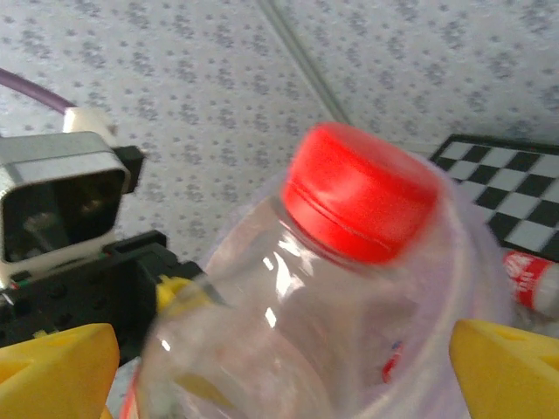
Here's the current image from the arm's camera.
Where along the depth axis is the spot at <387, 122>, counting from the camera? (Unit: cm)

82 cm

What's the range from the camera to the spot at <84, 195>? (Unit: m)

0.13 m

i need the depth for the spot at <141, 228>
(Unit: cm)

74 cm

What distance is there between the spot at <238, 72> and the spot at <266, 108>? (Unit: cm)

10 cm

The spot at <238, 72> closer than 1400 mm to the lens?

Yep

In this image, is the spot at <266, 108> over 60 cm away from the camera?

Yep

